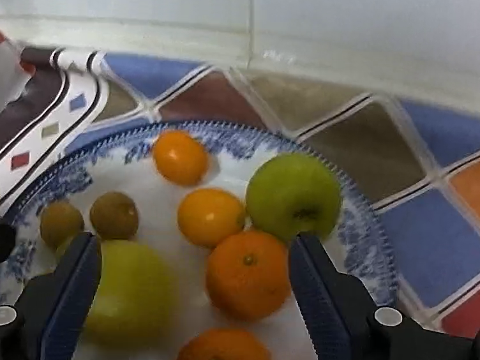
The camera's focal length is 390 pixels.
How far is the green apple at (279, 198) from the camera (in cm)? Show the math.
Real span ≈ 4.9 cm
Opposite edges: (245, 201), (342, 193)
Span in the image = sqrt((342 - 245)^2 + (201 - 193)^2) = 97 px
Depth = focal length * real span / span in the image = 390 * 4.9 / 97 = 19.7 cm
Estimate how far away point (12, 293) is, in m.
0.18
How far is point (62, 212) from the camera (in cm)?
20.5
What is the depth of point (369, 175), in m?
0.24
